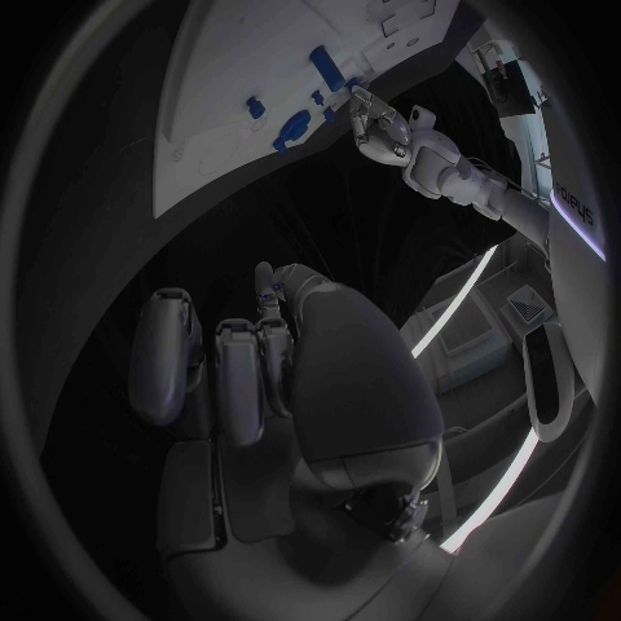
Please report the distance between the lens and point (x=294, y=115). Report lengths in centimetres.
21.7
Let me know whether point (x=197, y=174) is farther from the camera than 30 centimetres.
Nope
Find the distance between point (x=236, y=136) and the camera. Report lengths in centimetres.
16.5
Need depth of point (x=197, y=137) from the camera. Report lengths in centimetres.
11.5
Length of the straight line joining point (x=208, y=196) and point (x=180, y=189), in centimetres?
10.2
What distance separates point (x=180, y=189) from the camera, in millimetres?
159
